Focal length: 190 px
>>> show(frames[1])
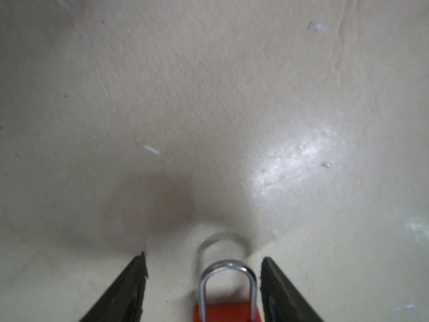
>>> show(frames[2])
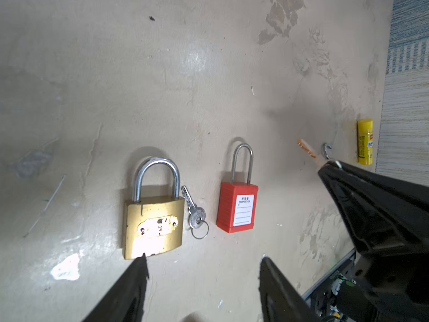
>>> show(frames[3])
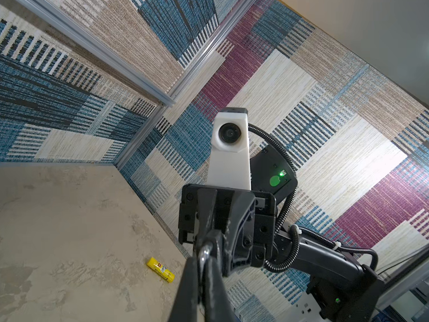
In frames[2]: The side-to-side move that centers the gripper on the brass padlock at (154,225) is 3.6 centimeters left.
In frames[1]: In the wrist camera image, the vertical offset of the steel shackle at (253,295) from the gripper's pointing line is 2.0 centimeters down.
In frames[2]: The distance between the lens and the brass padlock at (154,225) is 14.7 centimeters.
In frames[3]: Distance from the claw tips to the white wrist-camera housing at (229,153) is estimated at 12.0 centimeters.
